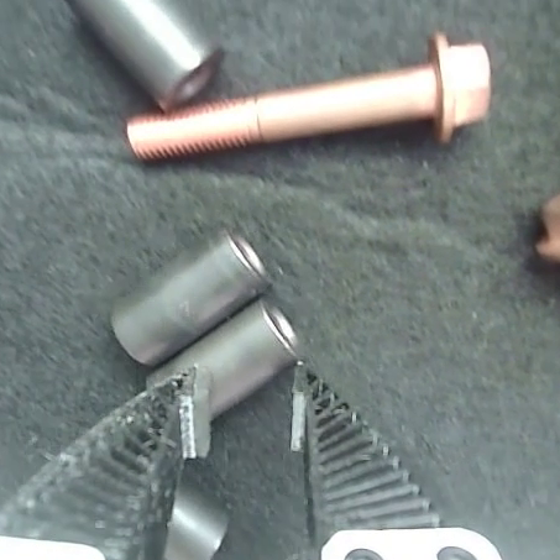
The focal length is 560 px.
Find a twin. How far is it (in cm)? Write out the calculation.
Pixel: (186, 303)
Edges: (166, 267), (210, 330)
Apparent span = √((210 − 166)² + (330 − 267)²) = 77 px
Physical span ≈ 2.0 cm
Distance = focal length × physical span / apparent span = 560 × 2.0 / 77 = 14.5 cm
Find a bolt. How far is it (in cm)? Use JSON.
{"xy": [320, 105], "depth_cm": 13.0}
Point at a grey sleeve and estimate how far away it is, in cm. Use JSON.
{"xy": [228, 360], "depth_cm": 13.9}
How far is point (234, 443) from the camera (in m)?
0.16
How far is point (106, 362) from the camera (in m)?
0.15
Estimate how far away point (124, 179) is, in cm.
14.6
